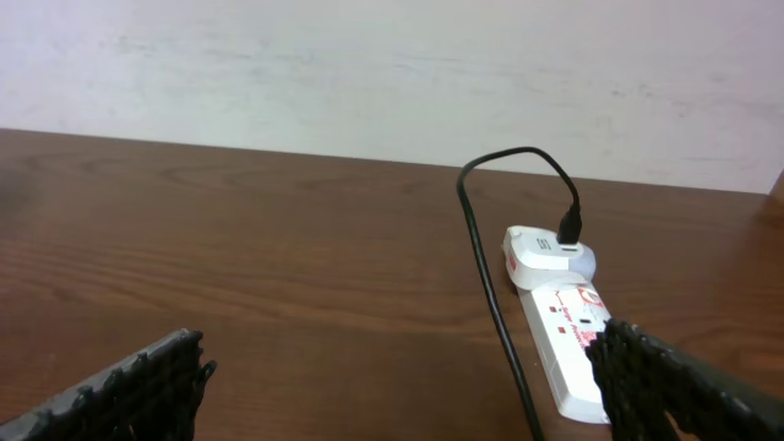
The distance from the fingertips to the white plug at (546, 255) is 0.271 m.
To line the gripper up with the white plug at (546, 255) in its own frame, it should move 0.131 m right and 0.094 m down.
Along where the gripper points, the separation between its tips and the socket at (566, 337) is 0.162 m.
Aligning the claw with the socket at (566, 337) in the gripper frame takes 0.132 m right and 0.133 m down.
